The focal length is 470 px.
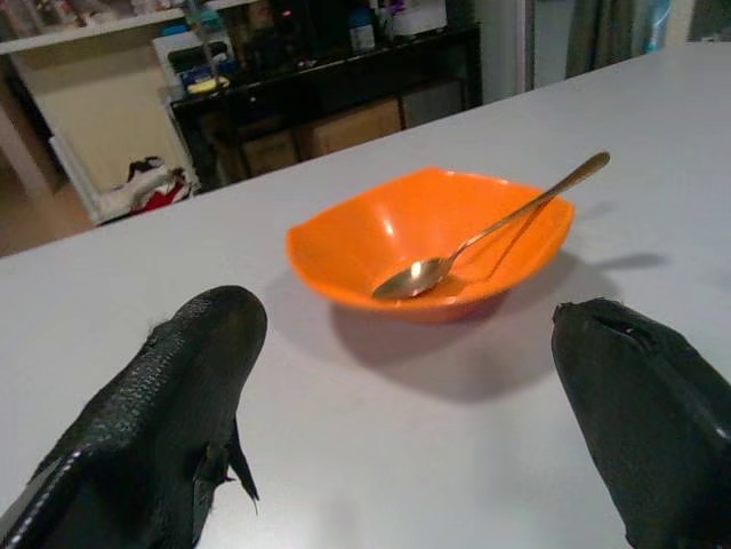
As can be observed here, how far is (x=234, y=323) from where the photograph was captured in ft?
0.288

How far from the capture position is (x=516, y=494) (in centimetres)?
21.8

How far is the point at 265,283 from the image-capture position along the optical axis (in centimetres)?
41.6

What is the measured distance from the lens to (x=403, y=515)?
0.724 feet

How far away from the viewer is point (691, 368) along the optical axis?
68 millimetres

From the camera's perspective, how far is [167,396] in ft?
0.211

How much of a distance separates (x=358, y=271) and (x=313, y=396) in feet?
0.348

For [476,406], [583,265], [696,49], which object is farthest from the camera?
[696,49]

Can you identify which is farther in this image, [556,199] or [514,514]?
[556,199]

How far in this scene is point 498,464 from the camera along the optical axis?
233 mm

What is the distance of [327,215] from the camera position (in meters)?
0.368

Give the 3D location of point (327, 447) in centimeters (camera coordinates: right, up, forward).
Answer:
(-2.3, -9.6, 26.1)

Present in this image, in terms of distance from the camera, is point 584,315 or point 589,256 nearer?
point 584,315

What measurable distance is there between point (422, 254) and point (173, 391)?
32.1 cm

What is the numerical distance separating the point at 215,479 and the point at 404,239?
1.037 feet

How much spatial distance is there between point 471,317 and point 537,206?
0.286 feet

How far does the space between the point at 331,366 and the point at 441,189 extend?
0.542 feet

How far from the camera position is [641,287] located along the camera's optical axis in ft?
1.057

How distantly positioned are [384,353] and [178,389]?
25.4 centimetres

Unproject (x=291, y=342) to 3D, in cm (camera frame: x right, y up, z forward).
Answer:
(-5.6, -4.9, 34.1)

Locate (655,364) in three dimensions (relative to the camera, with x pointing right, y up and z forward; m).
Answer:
(0.043, -0.013, 0.071)

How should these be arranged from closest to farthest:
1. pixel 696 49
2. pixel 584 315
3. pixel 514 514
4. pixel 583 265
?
pixel 584 315
pixel 514 514
pixel 583 265
pixel 696 49

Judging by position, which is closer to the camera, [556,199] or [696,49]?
[556,199]
